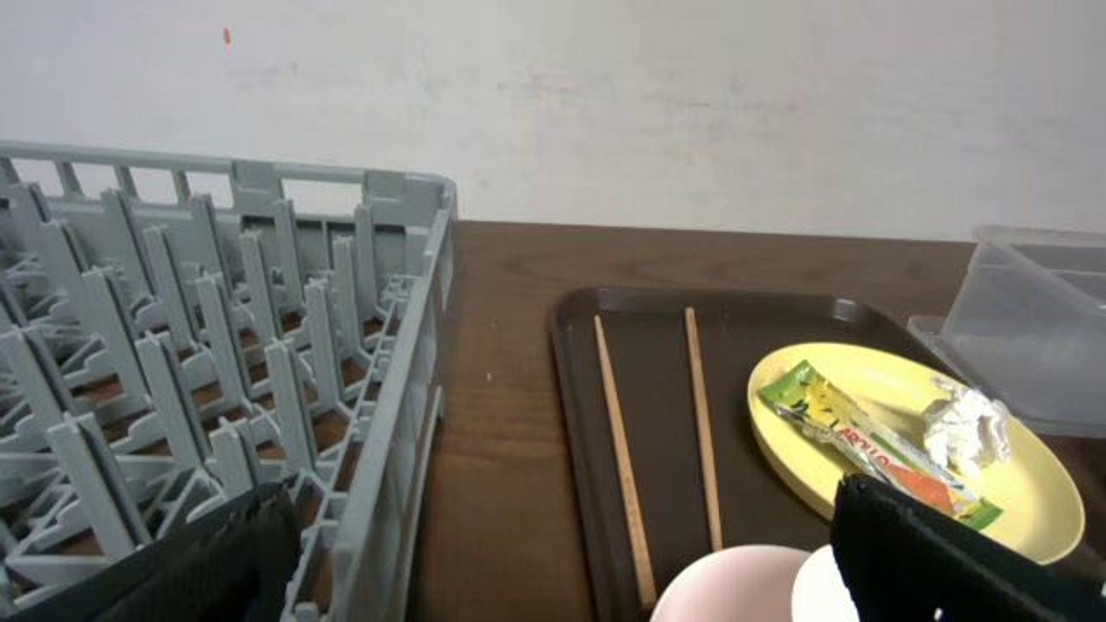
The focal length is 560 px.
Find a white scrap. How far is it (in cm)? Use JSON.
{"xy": [965, 441], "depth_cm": 33.1}
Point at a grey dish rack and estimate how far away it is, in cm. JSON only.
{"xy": [225, 336], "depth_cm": 29.5}
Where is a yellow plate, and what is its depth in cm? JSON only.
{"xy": [1027, 484], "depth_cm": 33.0}
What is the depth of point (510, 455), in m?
0.324
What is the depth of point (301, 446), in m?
0.269
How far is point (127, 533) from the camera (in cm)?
21.9
